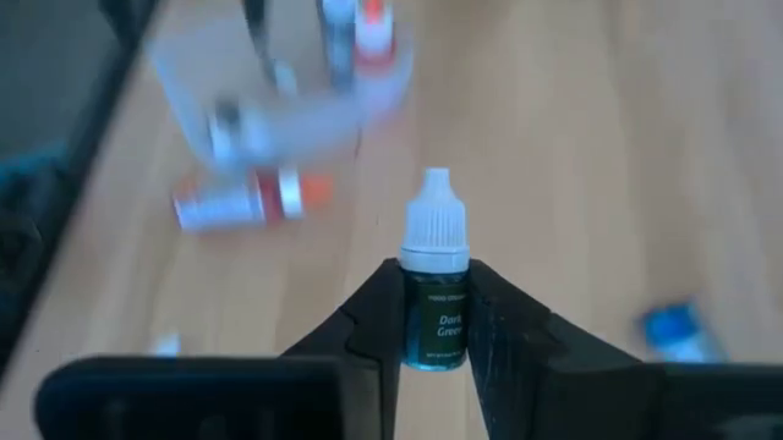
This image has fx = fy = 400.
Query: So how far away from us is the small dark food coloring bottle at column 433, row 251 in this picture? (in m) No need to be exact.
Result: About 0.10 metres.
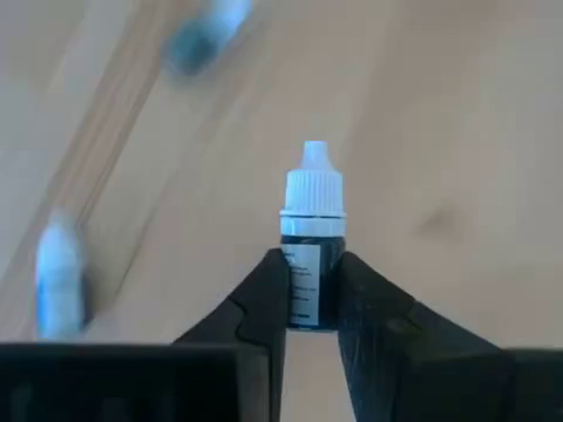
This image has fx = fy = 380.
Query: So how far away from us is the dark food coloring bottle at column 312, row 215 in this picture? (in m) No need to be exact.
Result: About 0.10 metres.
